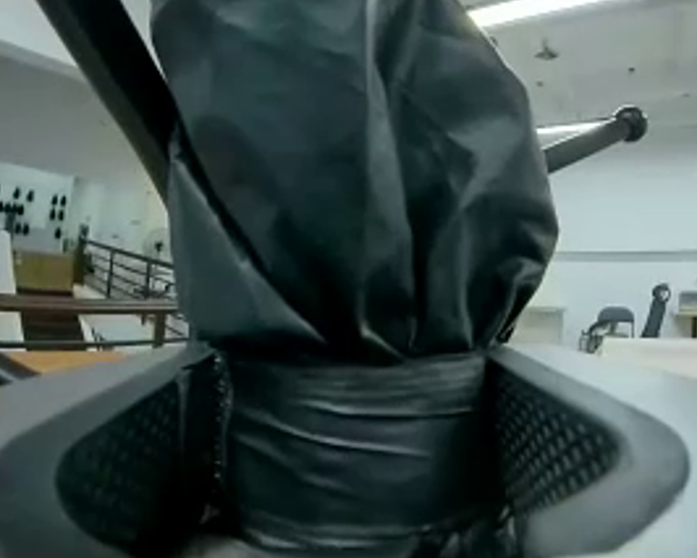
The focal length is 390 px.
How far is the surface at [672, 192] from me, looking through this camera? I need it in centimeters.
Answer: 448.6 centimeters
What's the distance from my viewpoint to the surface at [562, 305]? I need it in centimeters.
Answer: 557.3 centimeters
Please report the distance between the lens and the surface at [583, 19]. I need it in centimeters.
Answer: 274.3 centimeters
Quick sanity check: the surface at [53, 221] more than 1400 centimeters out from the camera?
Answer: no
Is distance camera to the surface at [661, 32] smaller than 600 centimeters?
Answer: yes
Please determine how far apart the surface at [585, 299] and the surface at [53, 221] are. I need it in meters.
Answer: 9.512 meters
